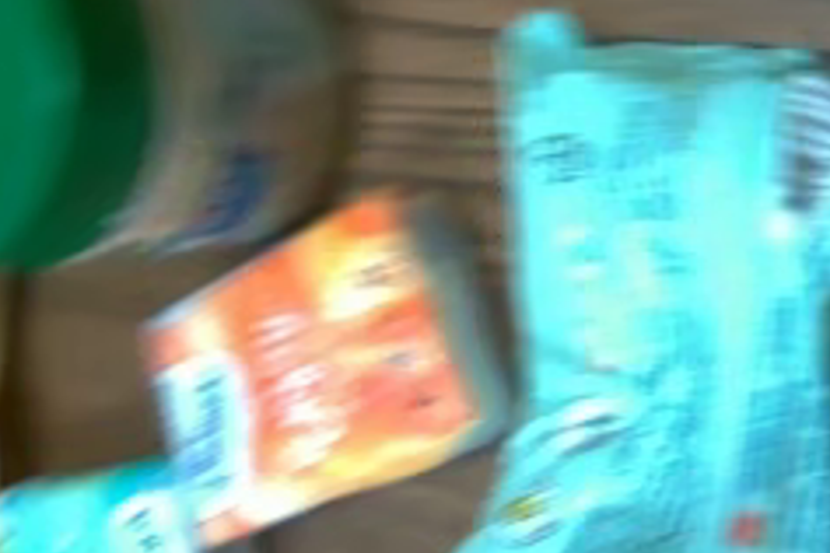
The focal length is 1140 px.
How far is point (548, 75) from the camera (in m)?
0.196
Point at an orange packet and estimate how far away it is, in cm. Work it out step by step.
Position in the image: (327, 376)
Endpoints: (280, 245), (367, 488)
Size in pixels = √((367 - 280)² + (488 - 245)²) = 258 px
True size ≈ 5.2 cm
Distance from the camera = focal length × true size / size in pixels = 1140 × 5.2 / 258 = 23.0 cm
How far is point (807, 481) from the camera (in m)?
0.167
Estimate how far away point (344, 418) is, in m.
0.224
